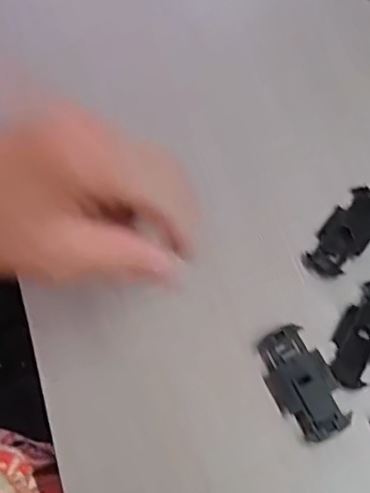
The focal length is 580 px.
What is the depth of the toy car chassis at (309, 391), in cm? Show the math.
Edge pixels: (273, 330), (330, 438)
Actual span ≈ 6.7 cm
Span in the image = √((330 - 273)² + (438 - 330)²) = 122 px
Distance from the camera = focal length · actual span / span in the image = 580 · 6.7 / 122 = 31.9 cm
